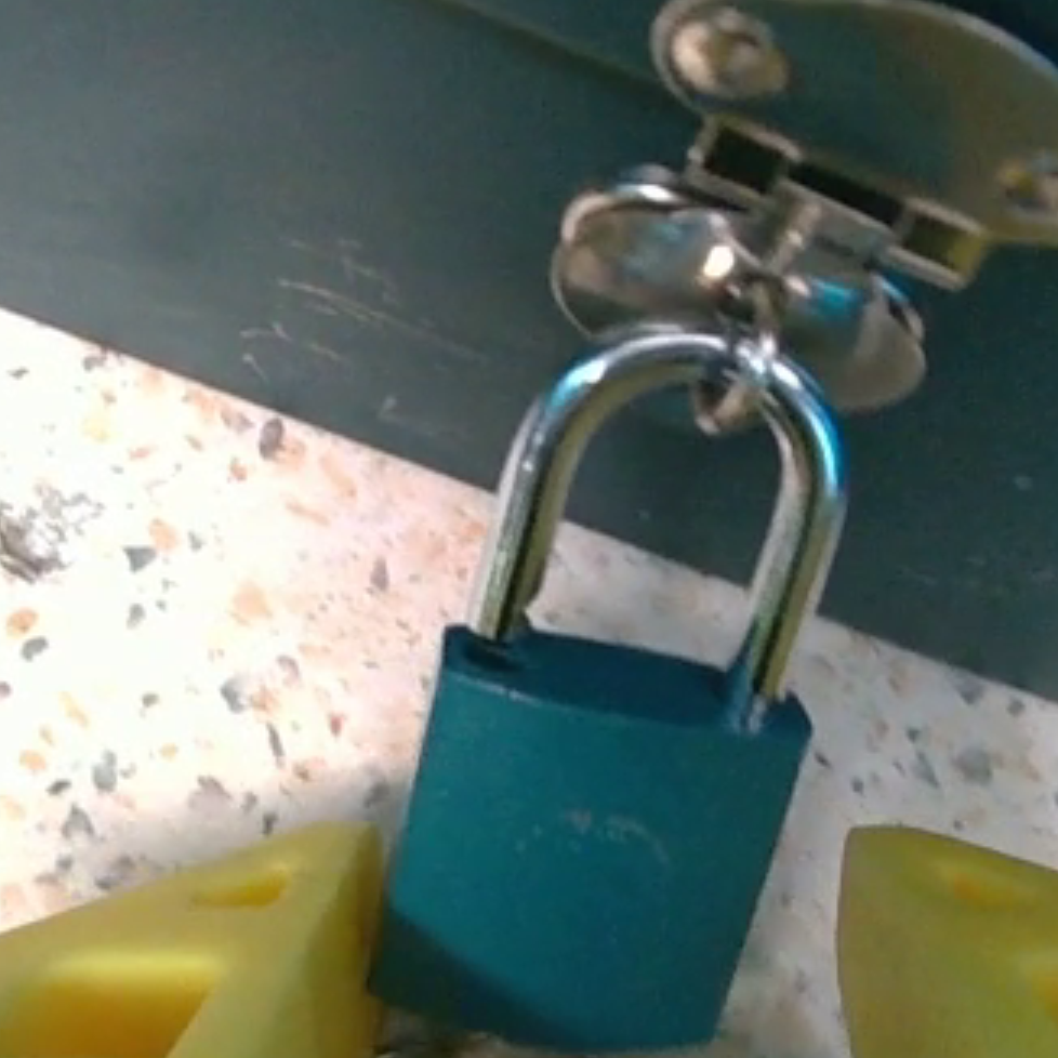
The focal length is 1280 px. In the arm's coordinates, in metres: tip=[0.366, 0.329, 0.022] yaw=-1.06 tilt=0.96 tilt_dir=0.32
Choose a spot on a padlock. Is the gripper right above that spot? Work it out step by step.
Padlock: at (602, 793)
Where the gripper would land: (614, 890)
Gap right in the picture ~ -0.005 m
Gap up in the picture ~ 0.004 m
Picture right, in the arm's axes = (cos(yaw), sin(yaw)) = (cos(-1.06), sin(-1.06)) = (0.489, -0.872)
Picture up, in the arm's axes = (-sin(yaw), cos(yaw)) = (0.872, 0.489)
Move = gap right * picture right + gap up * picture up = -0.005 * (0.489, -0.872) + 0.004 * (0.872, 0.489) = (0.001, 0.006) m
Goal = tip + move = (0.366, 0.329) + (0.001, 0.006) = (0.367, 0.335) m
Length of the move = sqrt(0.001**2 + 0.006**2) = 0.006 m
Lined up (within 0.02 m)? 0.006 < 0.02, so yes
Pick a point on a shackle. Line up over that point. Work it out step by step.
Shackle: at (637, 358)
Where the gripper would land: (614, 890)
Gap right in the picture ~ -0.007 m
Gap up in the picture ~ 0.027 m
Picture right, in the arm's axes = (cos(yaw), sin(yaw)) = (cos(-1.06), sin(-1.06)) = (0.489, -0.872)
Picture up, in the arm's axes = (-sin(yaw), cos(yaw)) = (0.872, 0.489)
Move = gap right * picture right + gap up * picture up = -0.007 * (0.489, -0.872) + 0.027 * (0.872, 0.489) = (0.020, 0.019) m
Goal = tip + move = (0.366, 0.329) + (0.020, 0.019) = (0.386, 0.348) m
Length of the move = sqrt(0.020**2 + 0.019**2) = 0.028 m
Already lined up (within 0.02 m)? 0.028 >= 0.02, so no
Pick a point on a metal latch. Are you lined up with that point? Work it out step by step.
Metal latch: at (884, 137)
Where the gripper would land: (614, 890)
Gap right in the picture ~ -0.002 m
Gap up in the picture ~ 0.027 m
Picture right, in the arm's axes = (cos(yaw), sin(yaw)) = (cos(-1.06), sin(-1.06)) = (0.489, -0.872)
Picture up, in the arm's axes = (-sin(yaw), cos(yaw)) = (0.872, 0.489)
Move = gap right * picture right + gap up * picture up = -0.002 * (0.489, -0.872) + 0.027 * (0.872, 0.489) = (0.023, 0.015) m
Goal = tip + move = (0.366, 0.329) + (0.023, 0.015) = (0.389, 0.344) m
Length of the move = sqrt(0.023**2 + 0.015**2) = 0.027 m
Lined up (within 0.02 m)? 0.027 >= 0.02, so no
